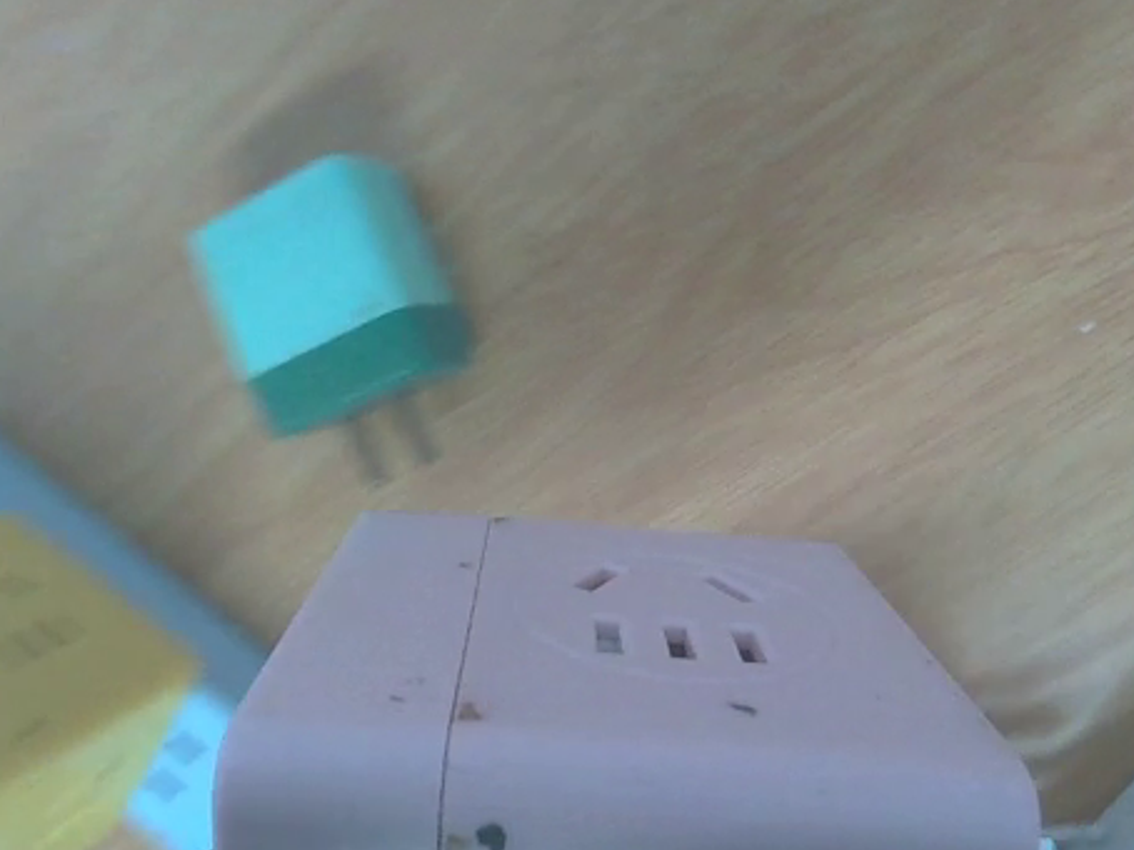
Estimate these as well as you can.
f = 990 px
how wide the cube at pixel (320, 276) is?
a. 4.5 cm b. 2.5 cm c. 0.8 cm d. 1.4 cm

a

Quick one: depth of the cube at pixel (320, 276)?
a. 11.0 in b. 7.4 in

b

